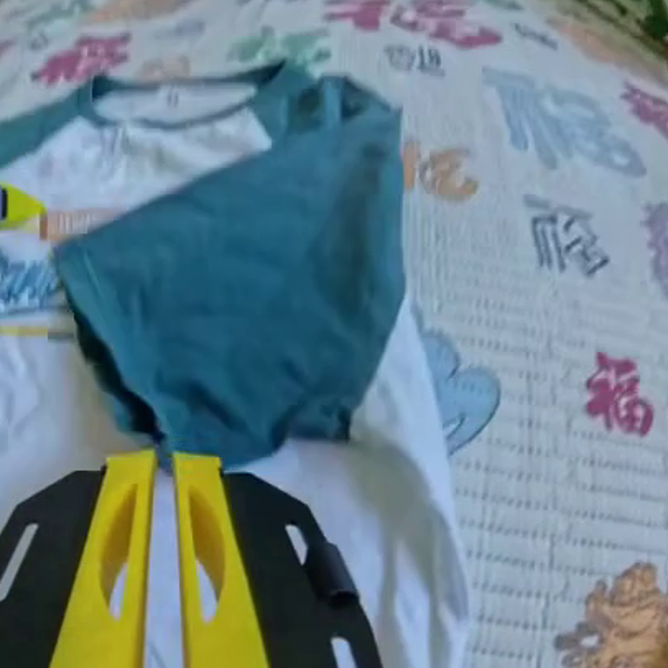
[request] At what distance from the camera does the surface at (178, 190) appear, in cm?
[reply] Around 34.0 centimetres.
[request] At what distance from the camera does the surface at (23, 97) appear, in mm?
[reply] It's roughly 484 millimetres from the lens.
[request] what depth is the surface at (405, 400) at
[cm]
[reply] It's roughly 25.5 centimetres from the lens.
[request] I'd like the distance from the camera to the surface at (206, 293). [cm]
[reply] It's roughly 28.5 centimetres from the lens.
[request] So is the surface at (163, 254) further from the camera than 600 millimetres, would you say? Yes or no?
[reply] no
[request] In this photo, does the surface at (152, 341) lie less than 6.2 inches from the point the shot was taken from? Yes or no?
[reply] no
